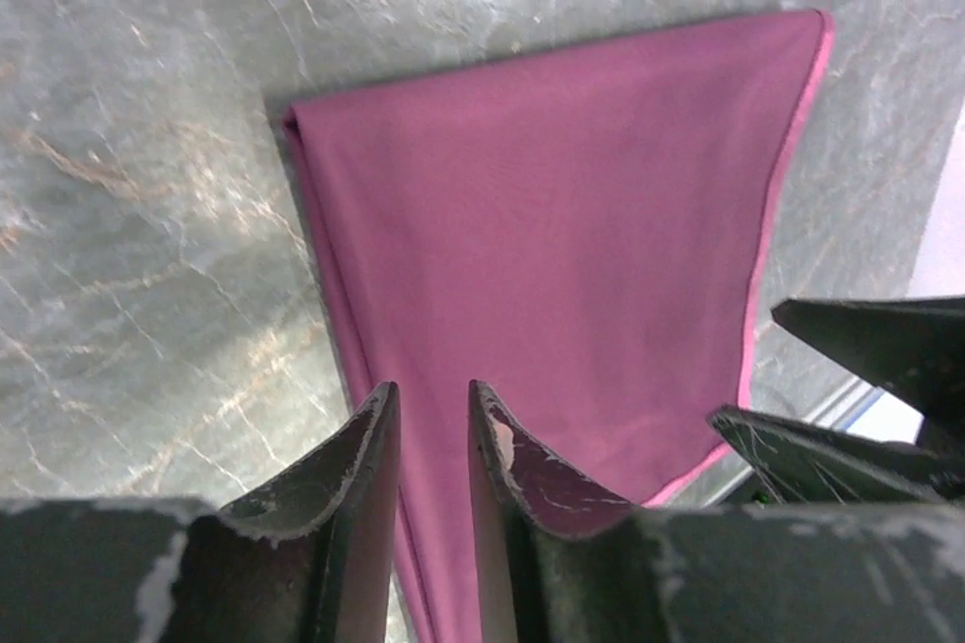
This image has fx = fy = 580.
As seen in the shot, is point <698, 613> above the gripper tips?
No.
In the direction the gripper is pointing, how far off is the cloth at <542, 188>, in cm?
Counting only the direction the gripper points, the cloth at <542, 188> is ahead of the jaw tips by 8.7 cm.
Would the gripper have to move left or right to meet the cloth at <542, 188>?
Measured against the claw, the cloth at <542, 188> lies right.
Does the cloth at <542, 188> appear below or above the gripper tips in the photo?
In the photo, the cloth at <542, 188> is above the gripper tips.
